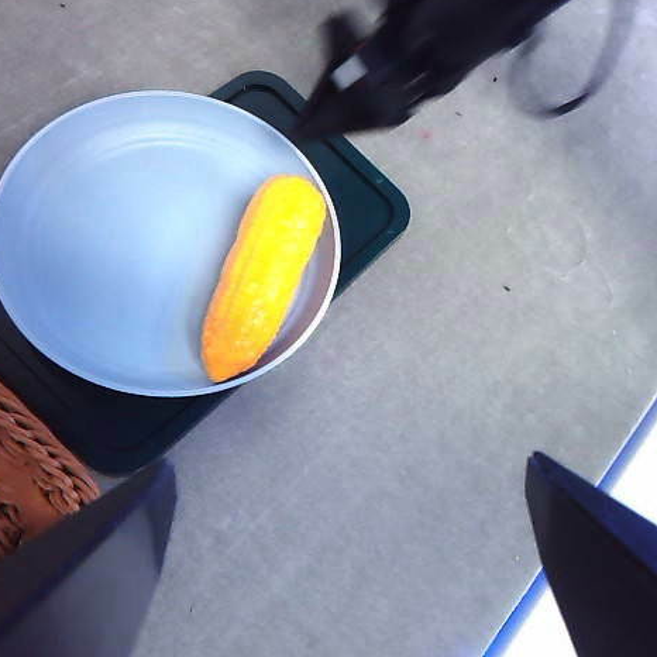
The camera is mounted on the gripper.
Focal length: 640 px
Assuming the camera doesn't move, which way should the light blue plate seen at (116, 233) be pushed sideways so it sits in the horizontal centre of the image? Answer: right
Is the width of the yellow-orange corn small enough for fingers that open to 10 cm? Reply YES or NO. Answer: YES
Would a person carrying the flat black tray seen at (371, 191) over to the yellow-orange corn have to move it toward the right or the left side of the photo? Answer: left
